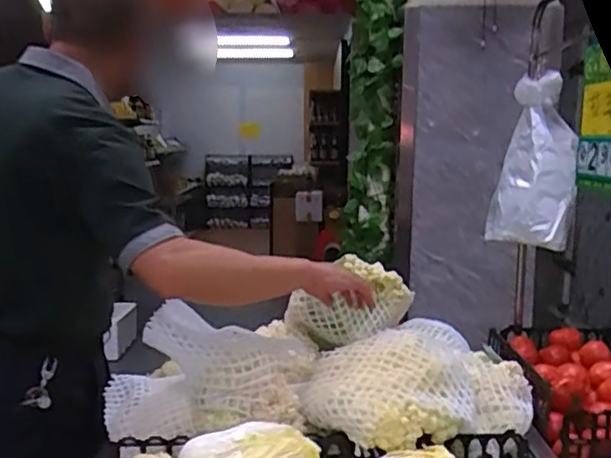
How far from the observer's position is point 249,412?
903 mm

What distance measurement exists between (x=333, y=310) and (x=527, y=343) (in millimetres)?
462

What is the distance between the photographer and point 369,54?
2.237 metres

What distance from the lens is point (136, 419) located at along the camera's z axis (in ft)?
3.165

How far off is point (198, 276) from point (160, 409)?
21.3cm

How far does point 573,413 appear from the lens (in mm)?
1057

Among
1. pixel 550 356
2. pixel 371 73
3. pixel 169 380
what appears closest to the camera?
pixel 169 380

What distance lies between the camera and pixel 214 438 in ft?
2.644

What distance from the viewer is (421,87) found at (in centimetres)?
222.5

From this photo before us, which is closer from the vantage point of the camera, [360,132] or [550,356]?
[550,356]

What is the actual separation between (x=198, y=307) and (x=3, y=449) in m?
0.434

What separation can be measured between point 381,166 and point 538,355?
3.993 feet

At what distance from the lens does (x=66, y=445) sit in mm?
1085

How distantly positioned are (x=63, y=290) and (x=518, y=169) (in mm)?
901

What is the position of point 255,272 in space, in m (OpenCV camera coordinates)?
(-0.074, 0.065, 0.944)

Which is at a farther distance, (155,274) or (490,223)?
(490,223)

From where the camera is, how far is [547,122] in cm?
126.7

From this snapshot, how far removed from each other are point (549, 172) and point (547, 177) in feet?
0.036

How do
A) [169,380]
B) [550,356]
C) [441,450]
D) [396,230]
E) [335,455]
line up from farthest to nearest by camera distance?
[396,230] > [550,356] > [169,380] > [335,455] > [441,450]

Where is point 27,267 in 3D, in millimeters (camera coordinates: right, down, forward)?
(-430, 60, 976)

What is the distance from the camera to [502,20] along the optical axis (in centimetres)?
202.8

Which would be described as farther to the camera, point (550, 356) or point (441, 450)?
point (550, 356)

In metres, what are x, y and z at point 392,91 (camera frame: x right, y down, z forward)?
(0.312, -0.490, 2.257)
